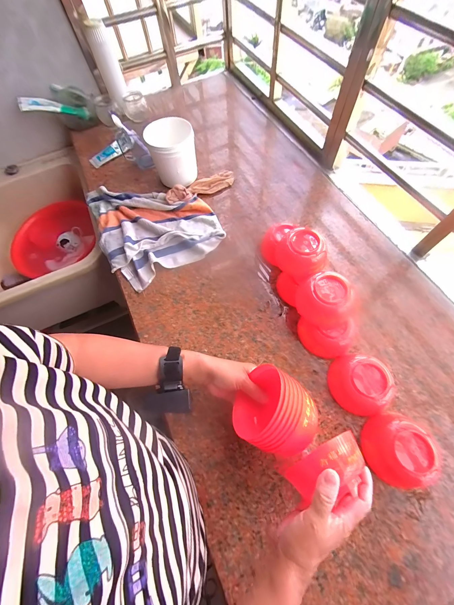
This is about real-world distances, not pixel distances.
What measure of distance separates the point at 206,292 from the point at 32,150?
0.902 metres

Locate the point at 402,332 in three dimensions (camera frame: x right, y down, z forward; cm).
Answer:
(35.3, 6.1, 49.3)

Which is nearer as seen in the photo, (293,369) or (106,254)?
(293,369)

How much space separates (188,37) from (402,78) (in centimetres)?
130.8

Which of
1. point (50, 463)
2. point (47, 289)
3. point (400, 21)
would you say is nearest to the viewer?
point (50, 463)

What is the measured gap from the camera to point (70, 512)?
6.69 inches

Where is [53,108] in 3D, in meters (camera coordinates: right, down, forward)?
(-0.531, -0.593, 0.750)

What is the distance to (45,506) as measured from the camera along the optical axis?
0.532 ft

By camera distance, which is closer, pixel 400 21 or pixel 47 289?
pixel 400 21

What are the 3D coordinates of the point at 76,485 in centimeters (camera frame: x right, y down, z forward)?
(-11.1, 13.5, 18.2)

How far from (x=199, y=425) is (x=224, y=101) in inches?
50.36

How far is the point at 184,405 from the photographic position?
0.377m

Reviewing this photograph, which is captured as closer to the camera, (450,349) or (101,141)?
(450,349)

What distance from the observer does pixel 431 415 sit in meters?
0.428

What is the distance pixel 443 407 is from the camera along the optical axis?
1.412 ft

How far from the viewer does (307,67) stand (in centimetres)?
81.5

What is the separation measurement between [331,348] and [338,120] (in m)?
0.576

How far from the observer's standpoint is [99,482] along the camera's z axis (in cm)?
19.7

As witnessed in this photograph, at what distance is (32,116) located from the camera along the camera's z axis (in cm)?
77.3

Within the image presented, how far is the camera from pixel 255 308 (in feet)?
1.749

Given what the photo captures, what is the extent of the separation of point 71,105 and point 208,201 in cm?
58.9

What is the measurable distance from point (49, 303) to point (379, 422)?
2.960 feet

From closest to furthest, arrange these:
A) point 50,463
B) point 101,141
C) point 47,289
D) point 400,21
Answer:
point 50,463
point 400,21
point 47,289
point 101,141
